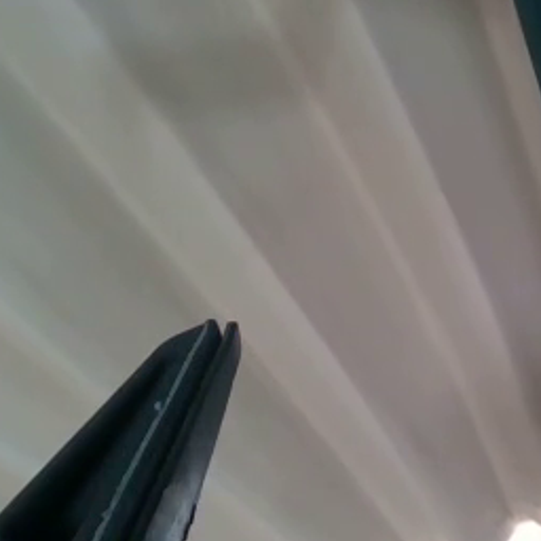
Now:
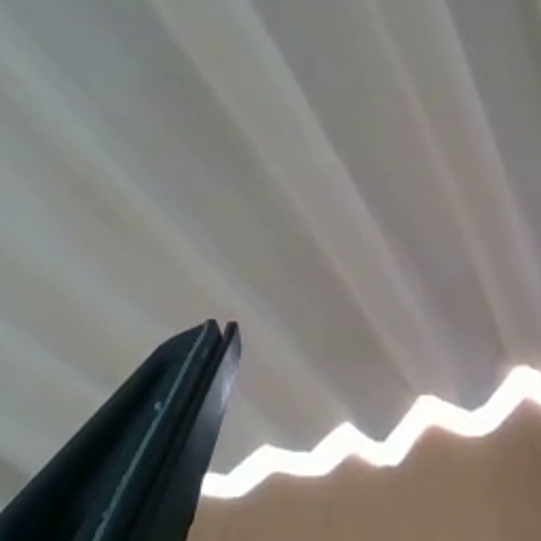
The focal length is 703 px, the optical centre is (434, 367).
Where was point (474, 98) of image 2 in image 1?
[472, 276]
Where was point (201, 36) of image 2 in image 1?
[167, 229]
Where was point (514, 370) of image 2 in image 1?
[519, 527]
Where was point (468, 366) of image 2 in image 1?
[466, 524]
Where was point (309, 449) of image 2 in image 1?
out of view
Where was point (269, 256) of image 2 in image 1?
[249, 435]
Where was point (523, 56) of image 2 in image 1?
[523, 228]
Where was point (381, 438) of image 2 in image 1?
out of view
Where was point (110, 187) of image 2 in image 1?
[69, 381]
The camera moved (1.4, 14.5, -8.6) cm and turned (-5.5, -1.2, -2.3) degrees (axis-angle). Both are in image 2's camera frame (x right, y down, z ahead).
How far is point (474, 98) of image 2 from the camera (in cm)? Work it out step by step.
Match in image 1: (472, 276)
Lens distortion: small
Corrected for the turn = (472, 276) rotated by (5.5, 1.2, 2.3) degrees = (493, 208)
Parallax in y = 208 - 98 = 110 px
Pixels from centre = 208 - 367 = -159 px
Depth = (focal length × move down - pixels from centre × move ahead) / parallax = (703 × 14.5 - (-159) × (-8.6)) / 110 = (10193.5 - 1367.4) / 110 = 8826.1 / 110 = 80.2 cm
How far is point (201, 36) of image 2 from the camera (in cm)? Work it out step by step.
Match in image 1: (167, 229)
Lens distortion: small
Corrected for the turn = (167, 229) rotated by (5.5, 1.2, 2.3) degrees = (185, 148)
Parallax in y = 148 - 36 = 112 px
Pixels from centre = 148 - 367 = -219 px
Depth = (focal length × move down - pixels from centre × move ahead) / parallax = (703 × 14.5 - (-219) × (-8.6)) / 112 = (10193.5 - 1883.4) / 112 = 8310.1 / 112 = 74.2 cm
